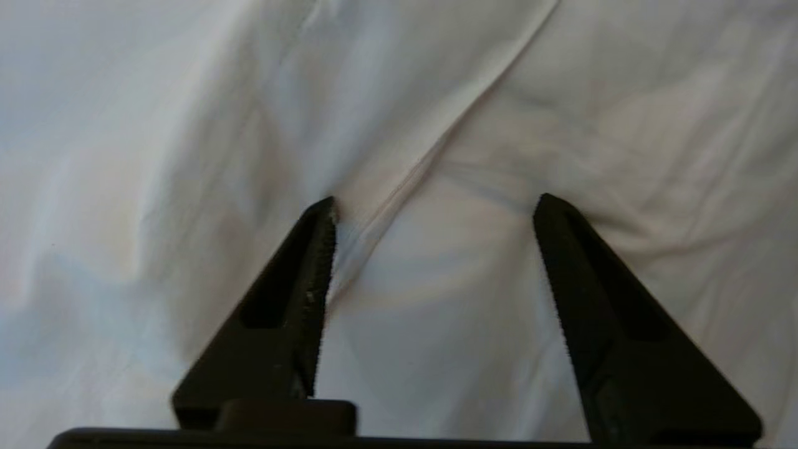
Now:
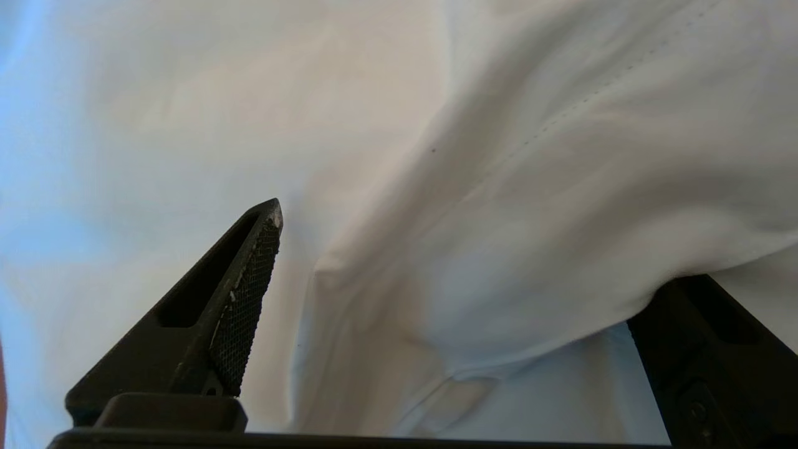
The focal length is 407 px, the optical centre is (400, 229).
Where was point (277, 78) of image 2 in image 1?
out of view
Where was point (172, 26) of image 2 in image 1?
out of view
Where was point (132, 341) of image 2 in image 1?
on the gripper
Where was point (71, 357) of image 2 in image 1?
out of view
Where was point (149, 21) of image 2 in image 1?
out of view
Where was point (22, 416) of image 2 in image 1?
out of view
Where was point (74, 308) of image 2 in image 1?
out of view
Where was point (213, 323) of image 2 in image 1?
on the gripper
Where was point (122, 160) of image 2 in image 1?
out of view
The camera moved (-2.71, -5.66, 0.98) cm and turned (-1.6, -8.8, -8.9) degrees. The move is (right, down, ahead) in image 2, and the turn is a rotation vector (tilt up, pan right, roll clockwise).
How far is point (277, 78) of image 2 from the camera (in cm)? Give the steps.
Match in image 1: out of view, so can't triangulate
Depth by eye ≈ 13.3 cm
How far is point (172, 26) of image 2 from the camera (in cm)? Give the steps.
Match in image 1: out of view, so can't triangulate
Depth by eye ≈ 14.3 cm
